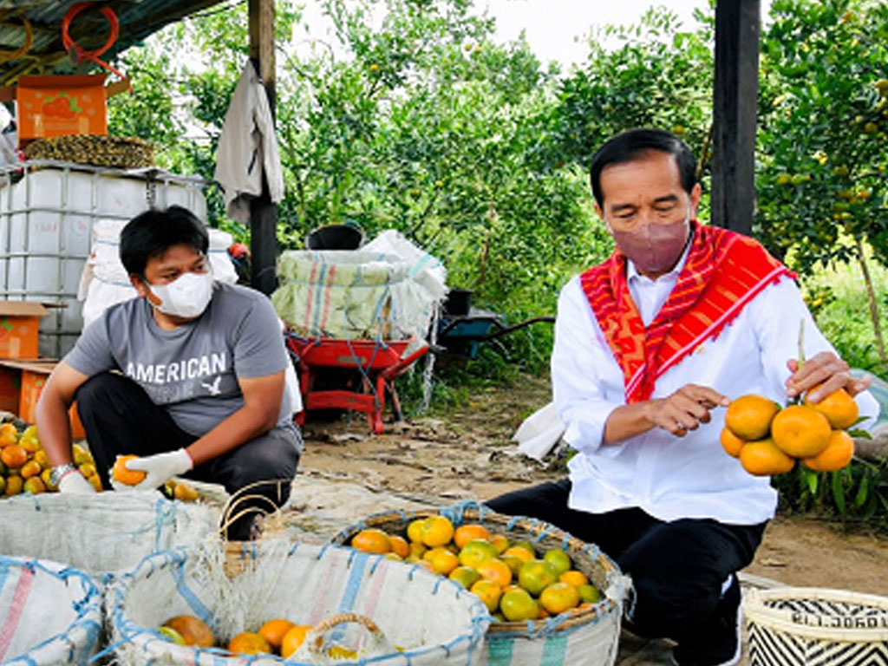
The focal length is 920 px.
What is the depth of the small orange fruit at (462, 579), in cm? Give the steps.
Opposite edges: (454, 569), (475, 582)
True span ~ 6.1 cm
Span in pixels = sqrt((475 - 454)**2 + (582 - 569)**2) = 25 px
Distance from the camera = focal length * true span / span in pixels = 920 * 6.1 / 25 = 224.5 cm
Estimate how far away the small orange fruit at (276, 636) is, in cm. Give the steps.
Opposite edges: (292, 622), (272, 649)
True span ~ 7.0 cm
Span in pixels = sqrt((292 - 272)**2 + (649 - 622)**2) = 34 px
Distance from the camera = focal length * true span / span in pixels = 920 * 7.0 / 34 = 189.4 cm
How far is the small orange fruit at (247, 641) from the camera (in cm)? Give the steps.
Opposite edges: (227, 647), (271, 649)
True span ~ 8.9 cm
Span in pixels = sqrt((271 - 227)**2 + (649 - 647)**2) = 44 px
Distance from the camera = focal length * true span / span in pixels = 920 * 8.9 / 44 = 186.1 cm
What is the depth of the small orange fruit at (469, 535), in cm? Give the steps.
Opposite edges: (454, 541), (489, 532)
True span ~ 9.9 cm
Span in pixels = sqrt((489 - 454)**2 + (541 - 532)**2) = 36 px
Distance from the camera = focal length * true span / span in pixels = 920 * 9.9 / 36 = 253.0 cm
